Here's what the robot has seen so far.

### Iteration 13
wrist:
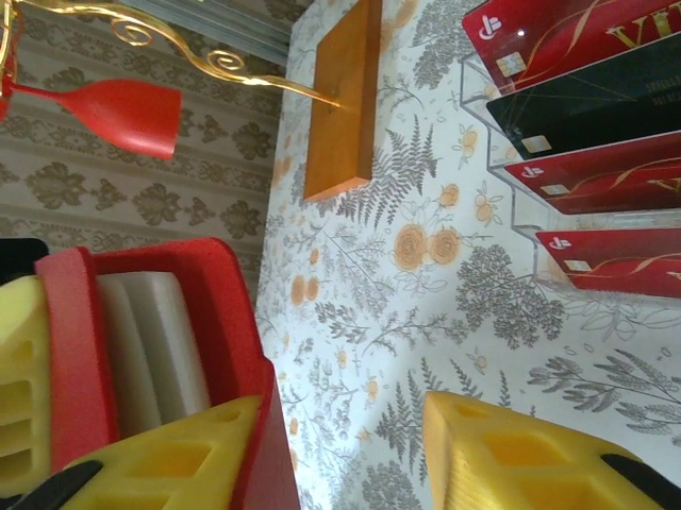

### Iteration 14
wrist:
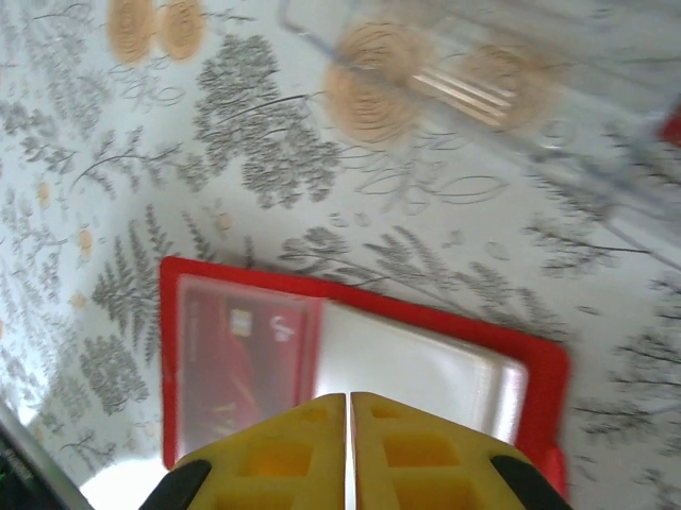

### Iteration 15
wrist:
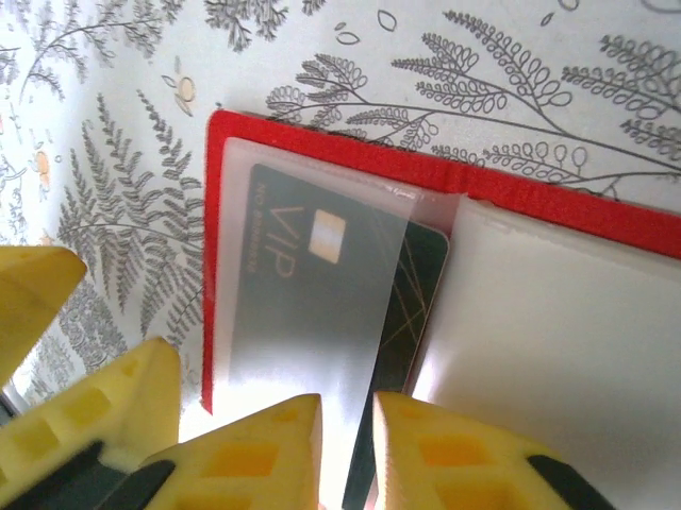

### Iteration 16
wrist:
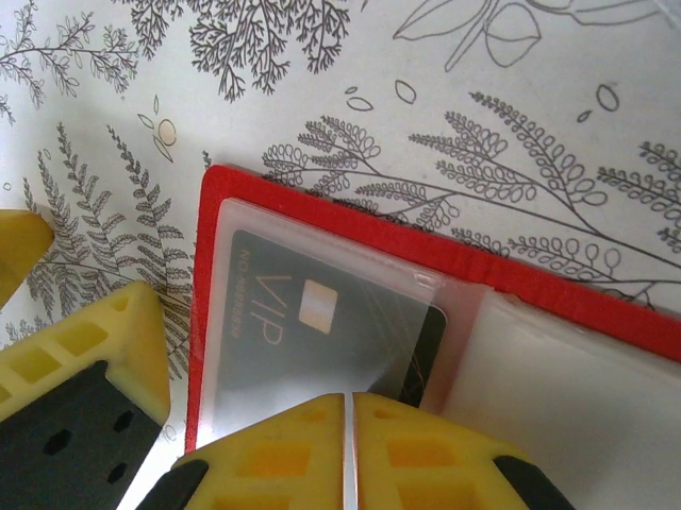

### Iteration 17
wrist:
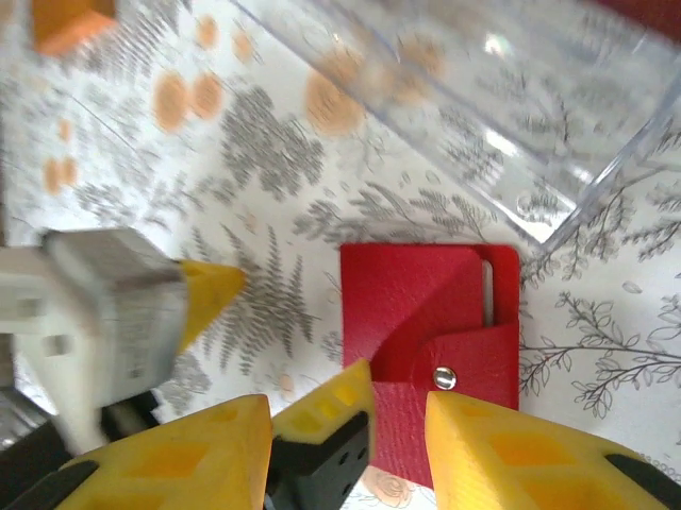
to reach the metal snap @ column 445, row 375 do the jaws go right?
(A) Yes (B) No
(A) Yes
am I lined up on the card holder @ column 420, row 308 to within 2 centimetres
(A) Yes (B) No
(B) No
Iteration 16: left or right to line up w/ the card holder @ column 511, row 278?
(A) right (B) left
(A) right
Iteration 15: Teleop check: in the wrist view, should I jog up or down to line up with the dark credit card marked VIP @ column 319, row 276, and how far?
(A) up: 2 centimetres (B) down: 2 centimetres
(A) up: 2 centimetres
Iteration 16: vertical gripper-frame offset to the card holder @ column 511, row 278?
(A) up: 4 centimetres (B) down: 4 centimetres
(A) up: 4 centimetres
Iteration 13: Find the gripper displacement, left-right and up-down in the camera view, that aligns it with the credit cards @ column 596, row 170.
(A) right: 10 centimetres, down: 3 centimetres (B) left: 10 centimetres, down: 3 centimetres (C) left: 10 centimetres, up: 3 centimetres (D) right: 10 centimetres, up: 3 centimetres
(D) right: 10 centimetres, up: 3 centimetres
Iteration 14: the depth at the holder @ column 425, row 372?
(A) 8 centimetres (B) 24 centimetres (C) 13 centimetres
(C) 13 centimetres
